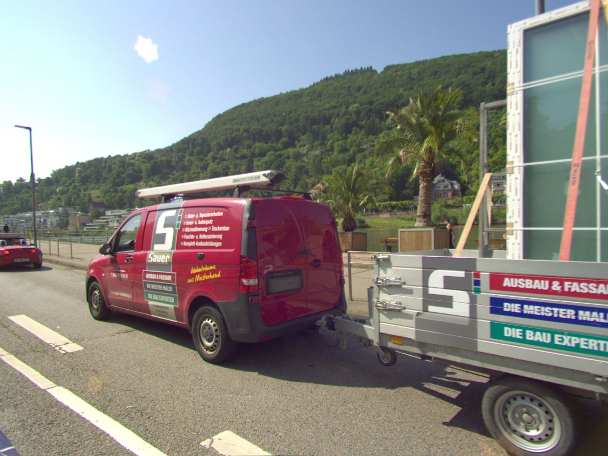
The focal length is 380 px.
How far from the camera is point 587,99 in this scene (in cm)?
309

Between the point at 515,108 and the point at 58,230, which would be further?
the point at 58,230

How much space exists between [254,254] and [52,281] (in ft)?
32.8

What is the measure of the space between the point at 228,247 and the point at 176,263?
93 centimetres

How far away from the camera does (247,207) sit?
395cm

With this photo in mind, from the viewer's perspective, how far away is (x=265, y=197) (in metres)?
3.87

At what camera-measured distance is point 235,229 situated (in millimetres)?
3999

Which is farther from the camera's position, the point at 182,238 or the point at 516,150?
the point at 182,238

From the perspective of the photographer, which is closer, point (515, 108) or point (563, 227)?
point (563, 227)

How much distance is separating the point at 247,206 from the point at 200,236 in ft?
2.61

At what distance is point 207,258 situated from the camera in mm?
4143

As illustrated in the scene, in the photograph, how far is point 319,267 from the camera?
4.20 m

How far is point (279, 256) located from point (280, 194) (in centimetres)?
65

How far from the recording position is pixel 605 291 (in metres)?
2.16

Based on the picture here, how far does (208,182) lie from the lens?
471 centimetres

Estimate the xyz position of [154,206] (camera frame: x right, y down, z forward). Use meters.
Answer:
(-2.12, -0.30, 5.22)

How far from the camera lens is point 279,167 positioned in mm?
3903

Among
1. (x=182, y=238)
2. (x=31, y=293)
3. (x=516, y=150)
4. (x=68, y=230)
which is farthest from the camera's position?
(x=68, y=230)

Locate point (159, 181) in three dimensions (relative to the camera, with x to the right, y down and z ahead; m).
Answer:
(-2.03, -0.63, 5.16)

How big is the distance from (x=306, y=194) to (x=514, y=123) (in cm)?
206

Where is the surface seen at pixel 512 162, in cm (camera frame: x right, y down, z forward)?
(188, -57, 358)

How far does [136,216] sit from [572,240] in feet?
17.2

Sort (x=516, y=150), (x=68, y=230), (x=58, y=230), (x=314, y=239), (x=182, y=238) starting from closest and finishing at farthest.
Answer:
1. (x=516, y=150)
2. (x=314, y=239)
3. (x=182, y=238)
4. (x=68, y=230)
5. (x=58, y=230)
